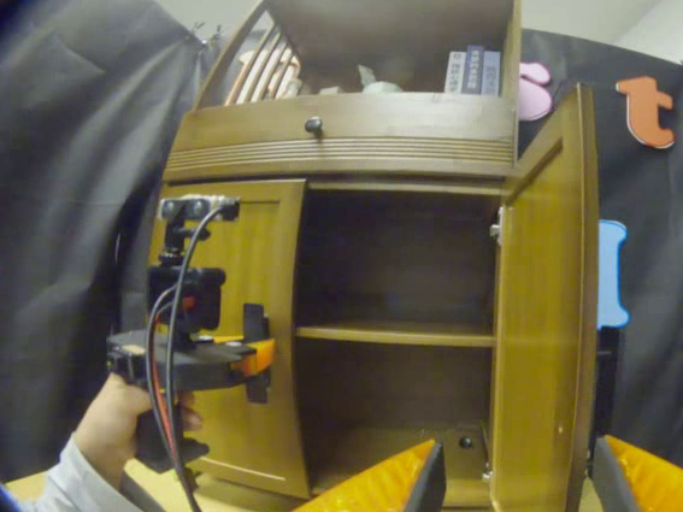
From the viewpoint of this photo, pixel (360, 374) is seventy-eight centimetres away.
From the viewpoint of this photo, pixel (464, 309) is seventy centimetres away.
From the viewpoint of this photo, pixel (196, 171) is fifty-four centimetres away.
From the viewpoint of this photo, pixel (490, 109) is forty-four centimetres away.
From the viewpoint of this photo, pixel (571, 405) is sixteen centimetres away.
